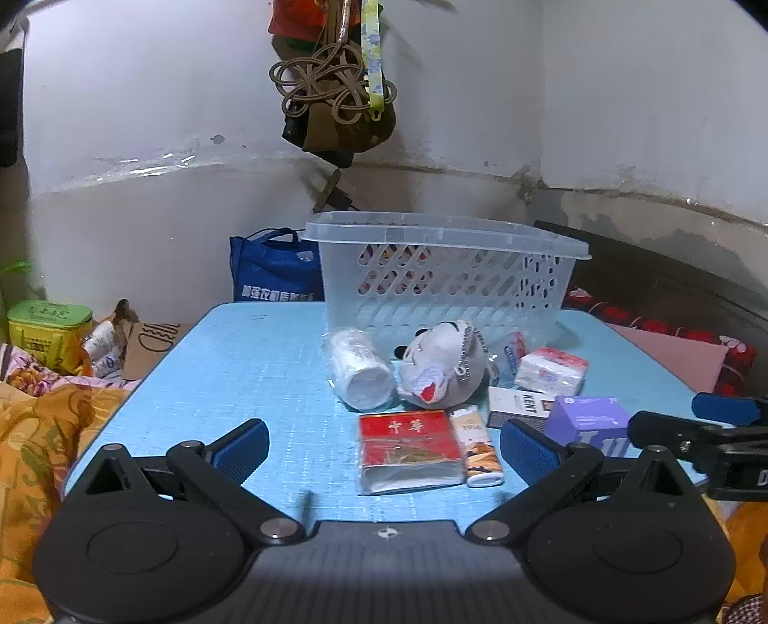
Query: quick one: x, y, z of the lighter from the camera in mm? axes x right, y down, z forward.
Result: 57, 65, 209
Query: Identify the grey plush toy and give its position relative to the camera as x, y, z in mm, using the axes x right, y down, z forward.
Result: 36, 16, 225
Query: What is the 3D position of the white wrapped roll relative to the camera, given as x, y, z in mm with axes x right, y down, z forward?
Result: -18, 18, 243
